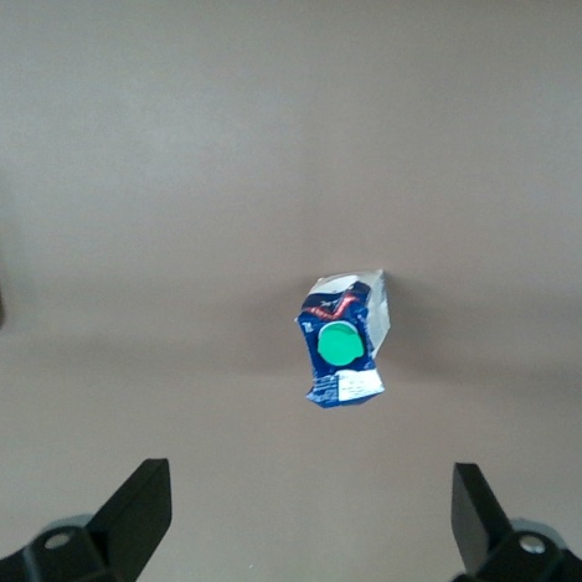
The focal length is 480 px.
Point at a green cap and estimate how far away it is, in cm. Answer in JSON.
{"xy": [340, 344], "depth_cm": 38.6}
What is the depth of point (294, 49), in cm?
50.6
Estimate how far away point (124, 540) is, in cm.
11.9
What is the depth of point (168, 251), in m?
0.569
